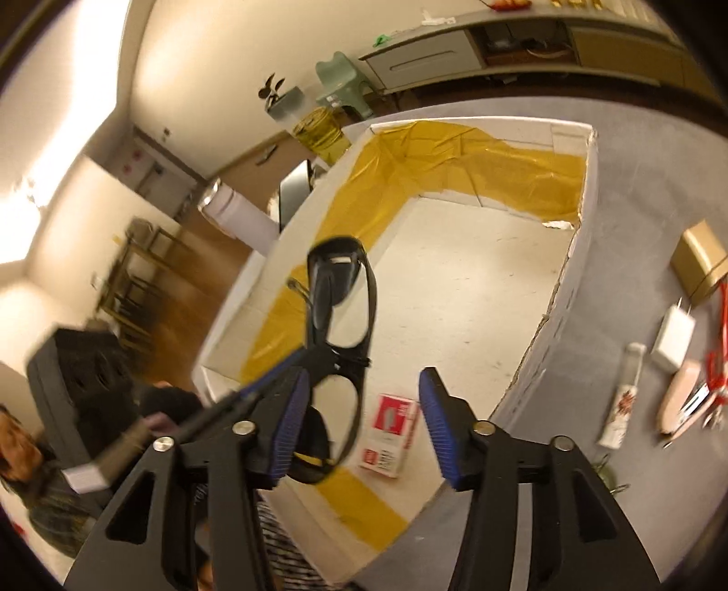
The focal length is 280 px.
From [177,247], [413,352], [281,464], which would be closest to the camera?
[281,464]

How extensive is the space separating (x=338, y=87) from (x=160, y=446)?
6.431 feet

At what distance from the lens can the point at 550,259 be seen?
0.211m

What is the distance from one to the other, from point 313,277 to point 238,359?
156 millimetres

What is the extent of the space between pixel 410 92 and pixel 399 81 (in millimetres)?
346

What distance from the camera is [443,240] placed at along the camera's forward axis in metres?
0.292

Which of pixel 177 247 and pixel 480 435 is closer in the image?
pixel 480 435

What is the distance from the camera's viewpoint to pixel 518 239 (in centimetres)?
23.8

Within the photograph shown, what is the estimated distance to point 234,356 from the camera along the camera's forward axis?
10.18 inches

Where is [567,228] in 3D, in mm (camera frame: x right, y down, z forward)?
(194, -68, 205)

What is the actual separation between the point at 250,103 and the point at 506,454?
319.2 cm

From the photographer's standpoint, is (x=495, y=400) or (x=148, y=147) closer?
(x=495, y=400)

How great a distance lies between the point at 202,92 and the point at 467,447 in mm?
3619

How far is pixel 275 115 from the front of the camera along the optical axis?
181.6 cm

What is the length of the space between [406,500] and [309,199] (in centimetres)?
28.6

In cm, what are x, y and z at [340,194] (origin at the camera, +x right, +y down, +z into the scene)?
(-2.0, -10.5, 26.3)

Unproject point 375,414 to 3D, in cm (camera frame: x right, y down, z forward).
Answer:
(1.3, 10.1, 23.6)

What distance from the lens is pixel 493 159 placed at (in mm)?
197

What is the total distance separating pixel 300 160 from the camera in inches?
77.31

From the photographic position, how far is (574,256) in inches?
4.00

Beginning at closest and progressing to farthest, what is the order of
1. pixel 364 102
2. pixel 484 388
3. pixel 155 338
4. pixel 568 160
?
1. pixel 568 160
2. pixel 484 388
3. pixel 364 102
4. pixel 155 338

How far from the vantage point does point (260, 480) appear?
0.060 metres

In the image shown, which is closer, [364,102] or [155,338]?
[364,102]
